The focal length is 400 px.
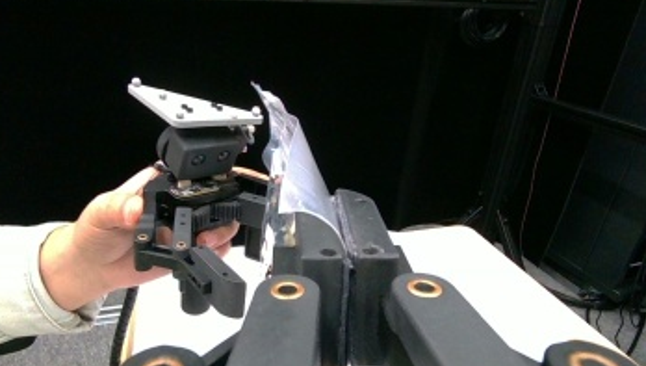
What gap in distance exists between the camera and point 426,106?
143.6cm

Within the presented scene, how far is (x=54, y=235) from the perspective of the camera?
32.5 cm

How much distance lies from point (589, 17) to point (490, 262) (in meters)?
1.067

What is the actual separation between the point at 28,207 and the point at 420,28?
130.1 centimetres

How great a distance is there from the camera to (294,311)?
0.216 feet

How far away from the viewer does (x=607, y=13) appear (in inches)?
50.22

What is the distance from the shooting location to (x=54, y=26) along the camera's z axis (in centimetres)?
96.2

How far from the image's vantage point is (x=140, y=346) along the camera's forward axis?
0.443 meters

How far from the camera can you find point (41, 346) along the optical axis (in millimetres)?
1248

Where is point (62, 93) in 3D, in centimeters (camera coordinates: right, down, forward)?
(-68.9, -23.6, 102.6)

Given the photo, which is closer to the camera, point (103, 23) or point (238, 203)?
point (238, 203)

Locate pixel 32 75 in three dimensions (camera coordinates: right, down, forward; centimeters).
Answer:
(-74.1, -27.5, 98.6)

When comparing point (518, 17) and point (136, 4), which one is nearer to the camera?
point (136, 4)

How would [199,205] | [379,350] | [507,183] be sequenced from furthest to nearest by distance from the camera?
[507,183], [199,205], [379,350]

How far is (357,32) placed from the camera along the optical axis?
1238mm

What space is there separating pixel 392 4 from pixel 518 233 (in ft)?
3.384

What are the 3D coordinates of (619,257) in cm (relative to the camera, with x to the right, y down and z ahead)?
(105.8, 26.8, 149.6)

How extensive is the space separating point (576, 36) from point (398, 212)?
0.820 metres

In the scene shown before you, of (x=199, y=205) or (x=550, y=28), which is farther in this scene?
(x=550, y=28)

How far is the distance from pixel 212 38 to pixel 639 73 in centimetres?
135.5

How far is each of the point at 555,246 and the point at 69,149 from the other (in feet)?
5.912

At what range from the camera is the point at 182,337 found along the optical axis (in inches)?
18.01

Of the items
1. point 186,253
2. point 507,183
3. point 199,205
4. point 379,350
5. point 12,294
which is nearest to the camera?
point 379,350
